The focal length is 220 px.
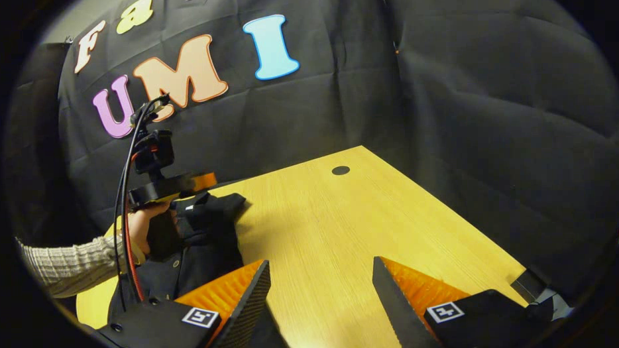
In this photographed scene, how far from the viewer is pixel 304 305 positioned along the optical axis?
0.842ft

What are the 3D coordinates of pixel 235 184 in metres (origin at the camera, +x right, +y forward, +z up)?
(-0.254, 0.723, -0.038)

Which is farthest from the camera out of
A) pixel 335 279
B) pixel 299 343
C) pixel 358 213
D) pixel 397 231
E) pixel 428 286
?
pixel 358 213

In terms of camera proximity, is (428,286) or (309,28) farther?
(309,28)

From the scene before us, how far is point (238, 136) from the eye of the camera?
0.779m

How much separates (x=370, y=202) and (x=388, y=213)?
5.8cm

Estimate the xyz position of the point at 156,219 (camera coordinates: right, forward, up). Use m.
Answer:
(-0.212, 0.241, -0.068)

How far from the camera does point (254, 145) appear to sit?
80.1 cm

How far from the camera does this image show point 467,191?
28.66 inches

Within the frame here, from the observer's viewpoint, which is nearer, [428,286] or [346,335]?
[428,286]

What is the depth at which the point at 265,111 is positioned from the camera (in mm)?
754

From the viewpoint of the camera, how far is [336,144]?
0.837 meters

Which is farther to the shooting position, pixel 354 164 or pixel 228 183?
pixel 228 183

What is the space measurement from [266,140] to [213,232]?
462 mm

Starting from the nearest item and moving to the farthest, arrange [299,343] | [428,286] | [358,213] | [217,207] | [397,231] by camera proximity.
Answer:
[428,286], [299,343], [397,231], [358,213], [217,207]

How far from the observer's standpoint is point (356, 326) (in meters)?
0.208

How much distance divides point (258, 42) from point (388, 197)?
0.721m

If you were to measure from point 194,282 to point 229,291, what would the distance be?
1.015 feet

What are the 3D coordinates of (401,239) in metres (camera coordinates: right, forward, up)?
(0.161, 0.340, -0.127)

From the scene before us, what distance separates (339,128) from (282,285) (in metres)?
0.665

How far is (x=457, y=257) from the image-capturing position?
26.2 centimetres

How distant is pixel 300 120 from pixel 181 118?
470 mm

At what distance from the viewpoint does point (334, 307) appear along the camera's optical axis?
246 millimetres
